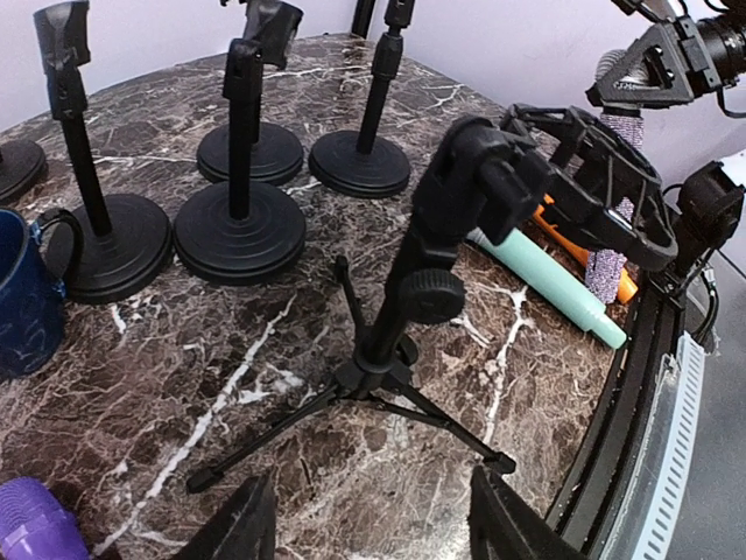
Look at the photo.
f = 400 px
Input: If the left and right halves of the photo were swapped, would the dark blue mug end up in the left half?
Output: no
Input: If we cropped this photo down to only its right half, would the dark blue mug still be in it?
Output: no
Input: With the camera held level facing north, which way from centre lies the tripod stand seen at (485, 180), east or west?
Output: east
